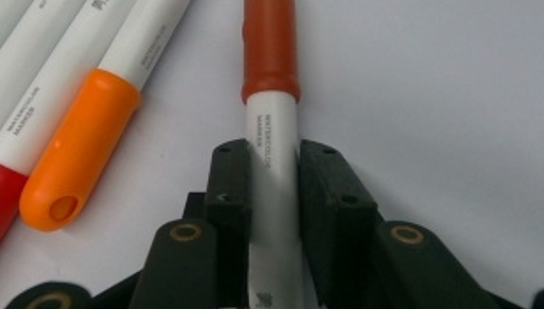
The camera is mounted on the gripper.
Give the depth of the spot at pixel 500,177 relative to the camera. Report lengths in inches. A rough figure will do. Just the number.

5

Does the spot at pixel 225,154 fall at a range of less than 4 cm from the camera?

No

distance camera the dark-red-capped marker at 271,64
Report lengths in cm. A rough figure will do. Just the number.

9

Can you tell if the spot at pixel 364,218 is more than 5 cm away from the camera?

Yes

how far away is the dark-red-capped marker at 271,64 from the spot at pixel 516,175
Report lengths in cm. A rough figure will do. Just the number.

8

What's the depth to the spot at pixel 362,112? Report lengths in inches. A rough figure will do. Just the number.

5

